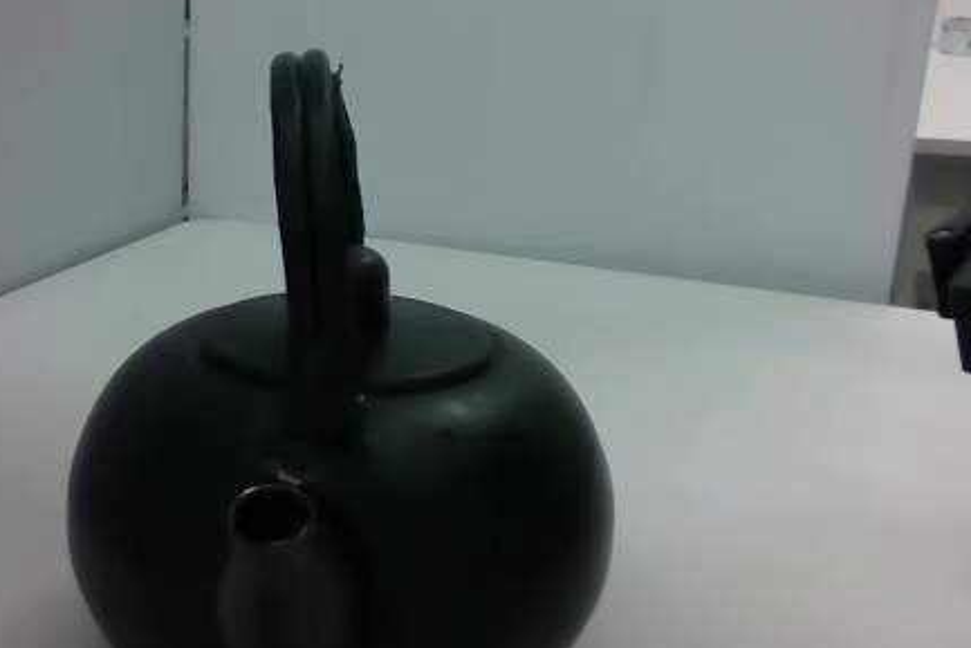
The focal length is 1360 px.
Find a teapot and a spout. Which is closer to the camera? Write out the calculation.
Teapot: pixel (339, 489), depth ≈ 28.7 cm
Spout: pixel (285, 597), depth ≈ 24.9 cm
Comparison: 24.9 < 28.7
Answer: spout
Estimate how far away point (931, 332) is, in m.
0.645
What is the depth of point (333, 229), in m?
0.300
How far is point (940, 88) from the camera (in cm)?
189.5
